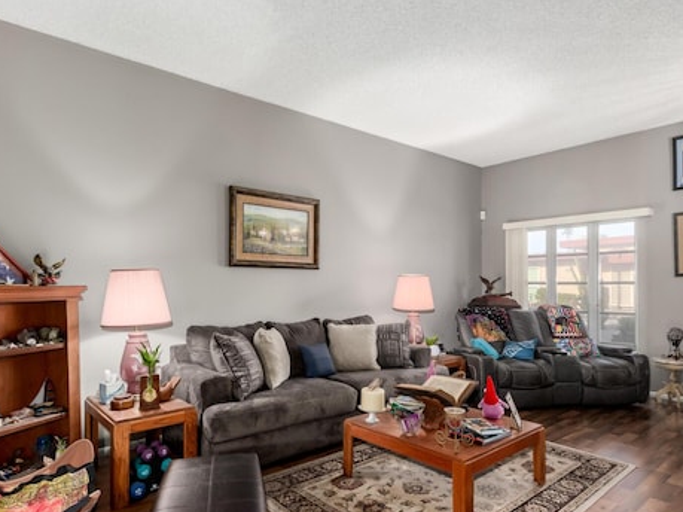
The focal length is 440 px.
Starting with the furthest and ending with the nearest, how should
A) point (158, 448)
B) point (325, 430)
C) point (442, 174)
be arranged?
point (442, 174) → point (325, 430) → point (158, 448)

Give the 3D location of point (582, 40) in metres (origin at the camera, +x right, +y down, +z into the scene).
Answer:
(1.60, -1.43, 3.16)

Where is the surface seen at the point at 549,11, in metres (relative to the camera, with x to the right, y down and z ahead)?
(1.24, -1.46, 2.83)

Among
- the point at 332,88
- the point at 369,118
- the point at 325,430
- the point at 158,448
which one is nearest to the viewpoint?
the point at 158,448

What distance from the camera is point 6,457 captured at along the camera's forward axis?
8.13ft

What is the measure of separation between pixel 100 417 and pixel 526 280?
5.23 m

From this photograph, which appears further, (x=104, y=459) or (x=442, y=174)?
(x=442, y=174)

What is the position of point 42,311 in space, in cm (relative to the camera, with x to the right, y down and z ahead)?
(-188, 35, 266)

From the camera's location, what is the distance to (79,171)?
2997 millimetres

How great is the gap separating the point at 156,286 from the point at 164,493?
4.56ft

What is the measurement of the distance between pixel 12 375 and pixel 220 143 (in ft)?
7.50

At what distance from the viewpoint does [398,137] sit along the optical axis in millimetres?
5160

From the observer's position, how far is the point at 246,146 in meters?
3.92

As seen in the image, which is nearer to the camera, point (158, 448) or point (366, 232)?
point (158, 448)

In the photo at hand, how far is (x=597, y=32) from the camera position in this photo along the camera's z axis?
3062 mm

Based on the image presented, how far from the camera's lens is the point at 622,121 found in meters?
4.79

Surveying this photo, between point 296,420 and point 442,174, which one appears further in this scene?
point 442,174

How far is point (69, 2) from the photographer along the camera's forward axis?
8.49 feet

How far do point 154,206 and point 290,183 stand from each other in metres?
1.34

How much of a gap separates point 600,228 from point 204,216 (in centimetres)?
453

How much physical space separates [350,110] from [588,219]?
124 inches

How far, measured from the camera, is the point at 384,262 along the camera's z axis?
511 centimetres

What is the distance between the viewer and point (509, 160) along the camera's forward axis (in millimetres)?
6165
